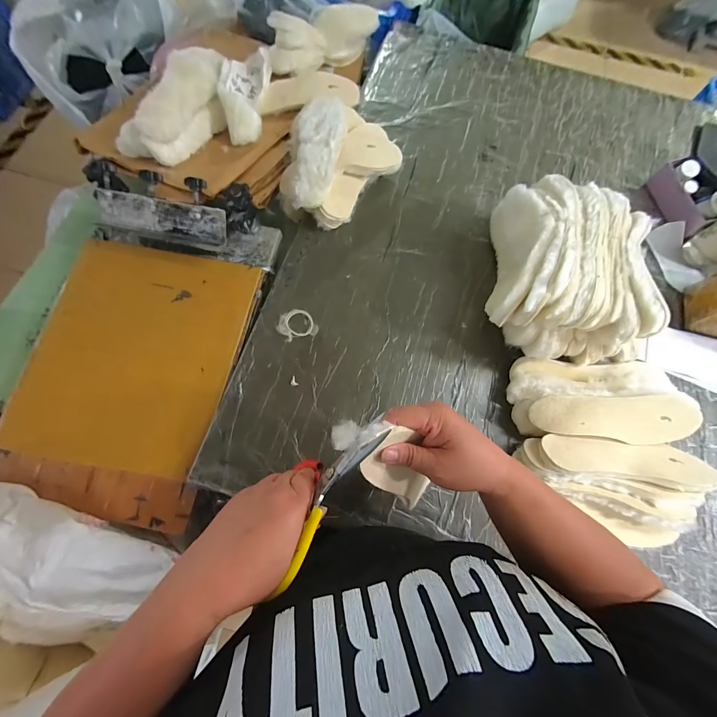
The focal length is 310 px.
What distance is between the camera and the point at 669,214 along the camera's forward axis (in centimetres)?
69.2

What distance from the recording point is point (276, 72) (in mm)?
700

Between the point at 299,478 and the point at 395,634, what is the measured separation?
138 millimetres

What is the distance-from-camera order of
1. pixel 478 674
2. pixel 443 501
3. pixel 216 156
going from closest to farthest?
pixel 478 674 < pixel 443 501 < pixel 216 156

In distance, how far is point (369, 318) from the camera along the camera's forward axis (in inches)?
23.67

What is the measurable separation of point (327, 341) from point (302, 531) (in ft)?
1.193

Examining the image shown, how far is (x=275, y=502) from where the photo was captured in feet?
0.856

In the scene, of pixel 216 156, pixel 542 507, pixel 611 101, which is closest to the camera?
pixel 542 507

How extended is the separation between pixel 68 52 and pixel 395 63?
0.812 metres

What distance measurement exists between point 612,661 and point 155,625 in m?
0.300

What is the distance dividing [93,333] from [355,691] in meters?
0.663

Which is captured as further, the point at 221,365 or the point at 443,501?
the point at 221,365

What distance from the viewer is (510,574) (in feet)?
0.785

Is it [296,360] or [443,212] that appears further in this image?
[443,212]

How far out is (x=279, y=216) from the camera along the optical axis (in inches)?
28.11

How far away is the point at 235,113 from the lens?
2.020ft

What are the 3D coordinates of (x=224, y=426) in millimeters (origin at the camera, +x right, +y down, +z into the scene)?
(-222, 112, 520)

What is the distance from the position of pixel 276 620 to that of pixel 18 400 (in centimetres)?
64.9

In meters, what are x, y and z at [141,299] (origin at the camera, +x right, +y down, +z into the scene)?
(-0.410, -0.112, 0.594)

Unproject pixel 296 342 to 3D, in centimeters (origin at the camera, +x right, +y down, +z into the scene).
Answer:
(-11.2, -2.9, 57.3)

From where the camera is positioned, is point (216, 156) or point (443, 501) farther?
point (216, 156)

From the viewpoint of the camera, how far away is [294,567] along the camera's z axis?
0.249 meters

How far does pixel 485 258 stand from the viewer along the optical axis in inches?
25.72
